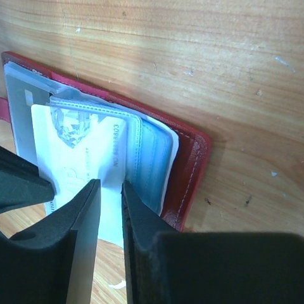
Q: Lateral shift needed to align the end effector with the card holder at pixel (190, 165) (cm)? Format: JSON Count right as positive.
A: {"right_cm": 3.7}
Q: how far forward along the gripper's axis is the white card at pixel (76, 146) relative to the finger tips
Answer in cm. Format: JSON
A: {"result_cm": 1.8}
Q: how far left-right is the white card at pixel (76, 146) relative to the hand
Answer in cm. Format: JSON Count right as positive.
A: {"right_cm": -1.8}
